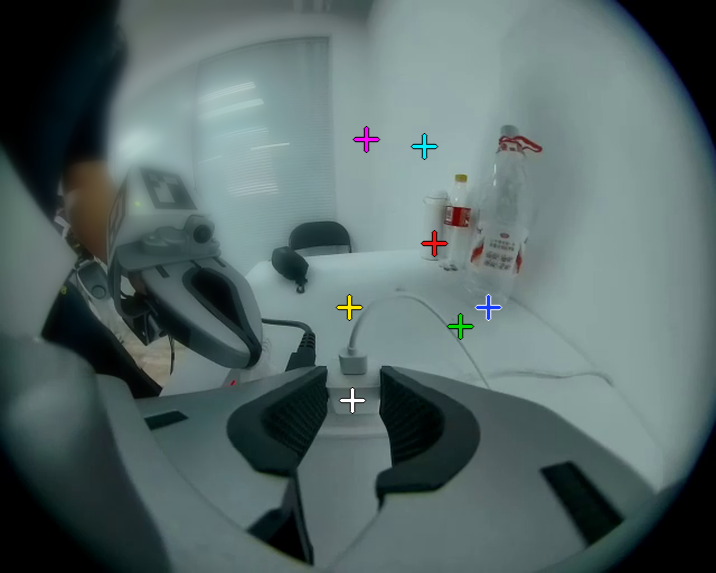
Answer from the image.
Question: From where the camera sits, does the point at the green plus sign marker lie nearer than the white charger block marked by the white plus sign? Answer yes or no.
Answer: No

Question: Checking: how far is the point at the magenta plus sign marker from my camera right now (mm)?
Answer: Close to 1000 mm.

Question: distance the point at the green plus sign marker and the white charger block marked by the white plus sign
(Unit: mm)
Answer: They're about 220 mm apart.

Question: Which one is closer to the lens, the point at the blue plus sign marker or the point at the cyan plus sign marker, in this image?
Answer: Going with the point at the blue plus sign marker.

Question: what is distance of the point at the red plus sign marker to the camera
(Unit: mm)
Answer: The camera is 474 mm from the point at the red plus sign marker.

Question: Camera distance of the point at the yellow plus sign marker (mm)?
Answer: Somewhere near 301 mm.

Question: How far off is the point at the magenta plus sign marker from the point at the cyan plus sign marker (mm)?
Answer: Around 817 mm, point to point.

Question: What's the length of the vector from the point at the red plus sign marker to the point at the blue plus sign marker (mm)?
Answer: 263 mm or so.

